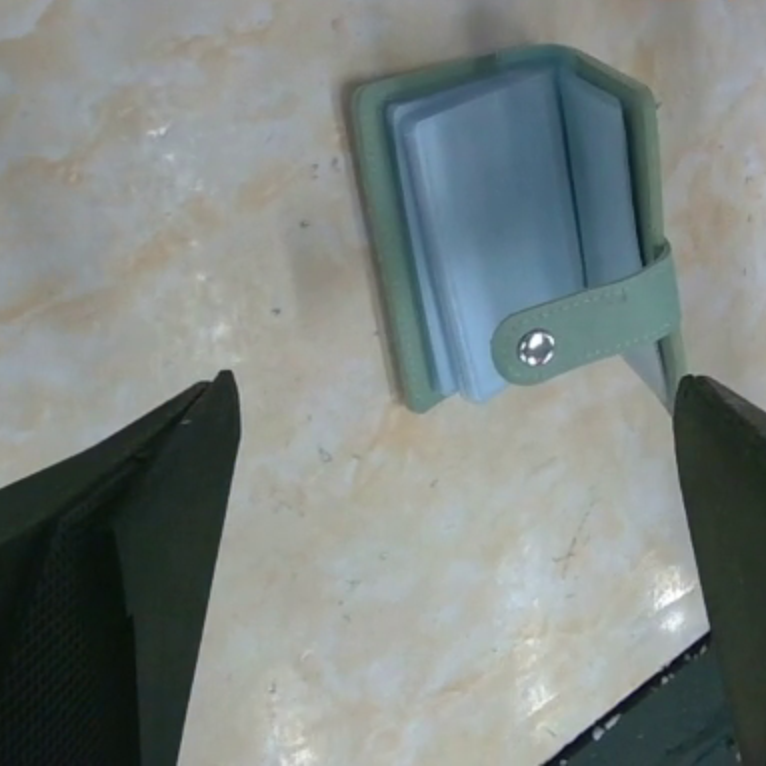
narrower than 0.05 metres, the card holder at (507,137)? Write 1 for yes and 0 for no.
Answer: 0
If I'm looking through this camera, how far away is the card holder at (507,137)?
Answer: About 26.8 centimetres
